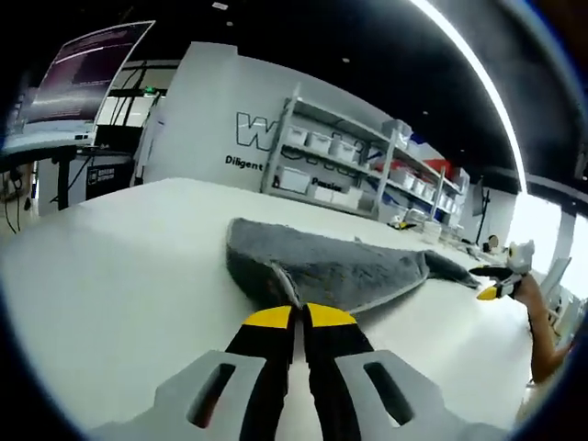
The estimated depth of pixel (266, 320) from the camera is 0.09 m.
The straight-line distance between pixel (266, 320) and pixel (219, 166) is 2.70 m.
Pixel (138, 149) is at a depth of 1.61 m.
The depth of pixel (325, 174) is 2.96 m.
Measured point to point, pixel (325, 174) and pixel (225, 87) are 2.02 m apart.
The camera is separated from pixel (225, 87) by 2.13 m.
